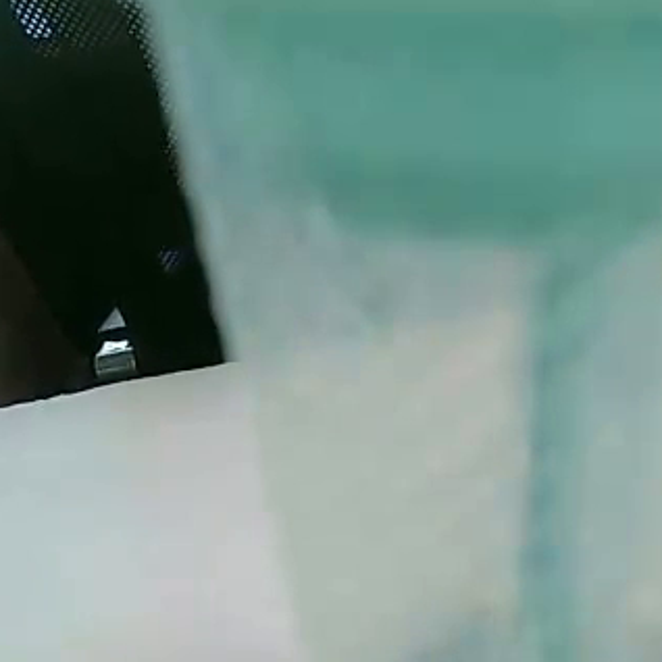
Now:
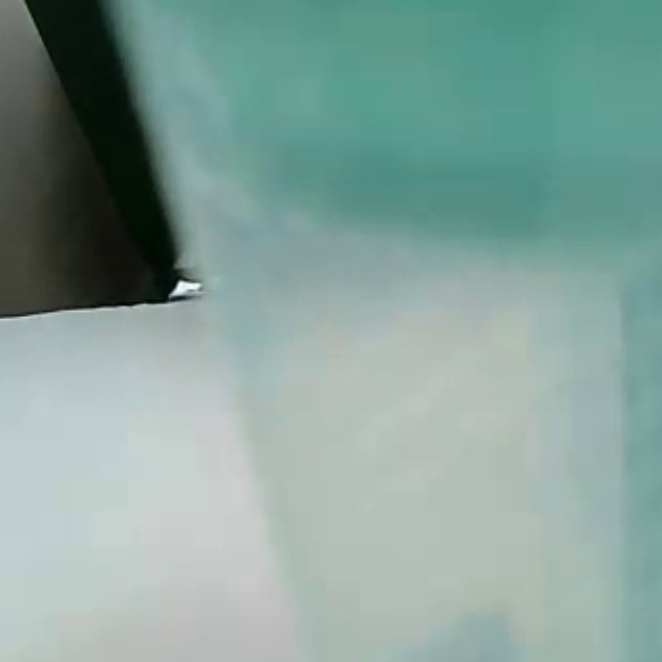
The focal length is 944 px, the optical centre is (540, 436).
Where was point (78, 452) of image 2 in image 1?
[3, 552]
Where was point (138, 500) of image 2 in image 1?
[67, 591]
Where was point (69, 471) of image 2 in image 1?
out of view
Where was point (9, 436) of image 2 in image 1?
out of view
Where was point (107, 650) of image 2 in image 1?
out of view
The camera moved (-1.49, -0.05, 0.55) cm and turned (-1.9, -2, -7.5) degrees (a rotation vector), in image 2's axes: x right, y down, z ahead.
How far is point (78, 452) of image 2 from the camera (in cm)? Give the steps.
Match in image 1: (3, 552)
Lens distortion: small
Corrected for the turn = (3, 552) rotated by (1.9, 2, 7.5) degrees = (39, 451)
Parallax in x = 39 - 78 = -39 px
Pixels from centre = 39 - 540 = -501 px
Depth = (focal length · move right - pixels from centre · move ahead) / parallax = (944 · (-1.49) - (-501) · 0.55) / (-39) = (-1406.56 - (-275.55)) / (-39) = -1131.01 / (-39) = 29.0 cm
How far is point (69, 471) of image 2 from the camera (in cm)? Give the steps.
Match in image 1: out of view, so can't triangulate
Depth ≈ 29.0 cm
